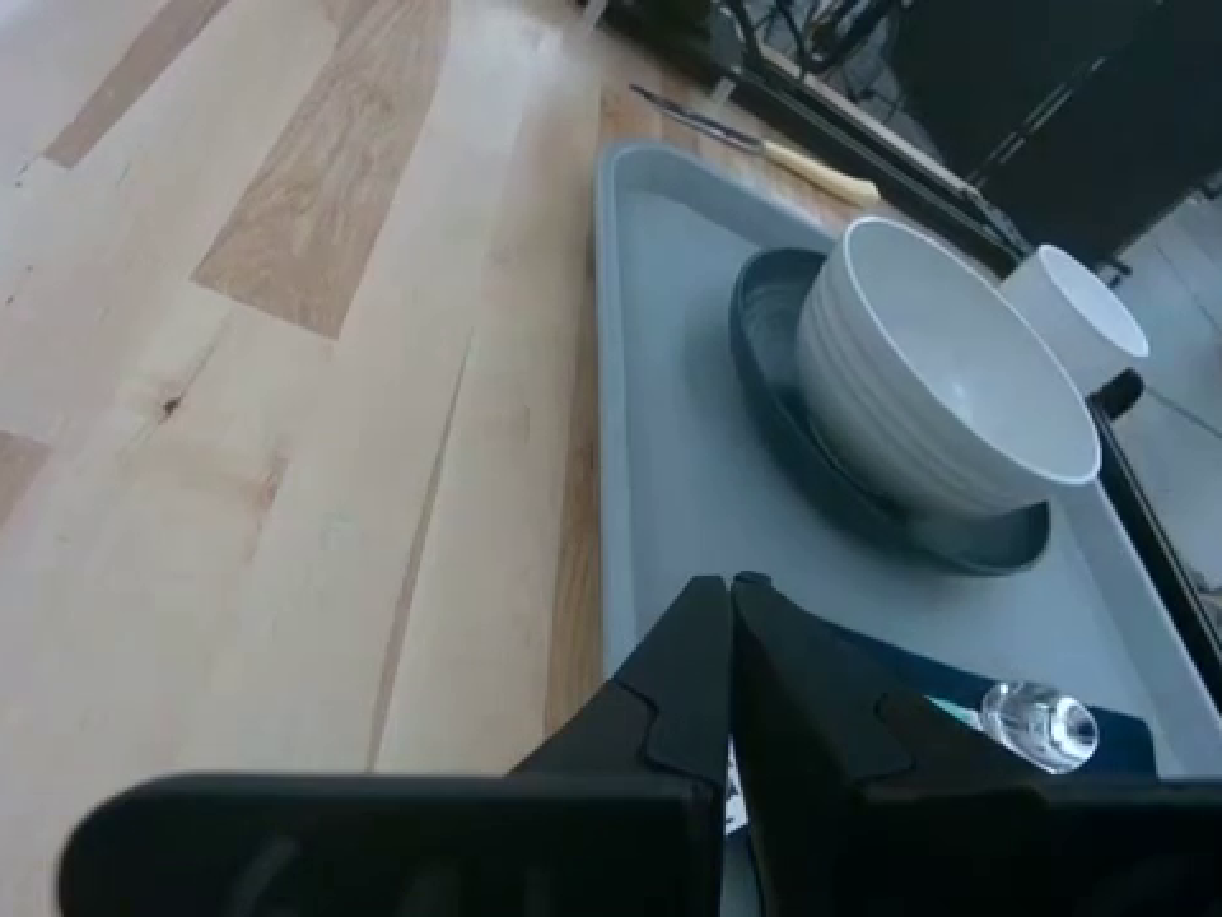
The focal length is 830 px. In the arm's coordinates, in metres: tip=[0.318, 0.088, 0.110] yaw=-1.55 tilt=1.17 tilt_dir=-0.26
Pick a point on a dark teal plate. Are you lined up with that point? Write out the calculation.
Dark teal plate: pixel (777, 322)
Where the gripper would land if lowered straight down: (395, 850)
Gap right in the picture ≈ 0.129 m
Gap up in the picture ≈ 0.255 m
Picture right, in the arm's axes = (cos(yaw), sin(yaw)) = (cos(-1.55), sin(-1.55)) = (0.021, -1.000)
Picture up, in the arm's axes = (-sin(yaw), cos(yaw)) = (1.000, 0.021)
Move = gap right × picture right + gap up × picture up = 0.129 × (0.021, -1.000) + 0.255 × (1.000, 0.021) = (0.258, -0.124) m
Goal = tip + move = (0.318, 0.088) + (0.258, -0.124) = (0.576, -0.036) m
Distance to move = √(0.258² + (-0.124)²) = 0.286 m
Lined up (within 0.02 m)? 0.286 ≥ 0.02, so no
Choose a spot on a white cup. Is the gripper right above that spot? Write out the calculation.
White cup: pixel (1080, 312)
Where the gripper would land if lowered straight down: (395, 850)
Gap right in the picture ≈ 0.292 m
Gap up in the picture ≈ 0.302 m
Picture right, in the arm's axes = (cos(yaw), sin(yaw)) = (cos(-1.55), sin(-1.55)) = (0.021, -1.000)
Picture up, in the arm's axes = (-sin(yaw), cos(yaw)) = (1.000, 0.021)
Move = gap right × picture right + gap up × picture up = 0.292 × (0.021, -1.000) + 0.302 × (1.000, 0.021) = (0.308, -0.286) m
Goal = tip + move = (0.318, 0.088) + (0.308, -0.286) = (0.626, -0.198) m
Distance to move = √(0.308² + (-0.286)²) = 0.420 m
Lined up (within 0.02 m)? 0.420 ≥ 0.02, so no
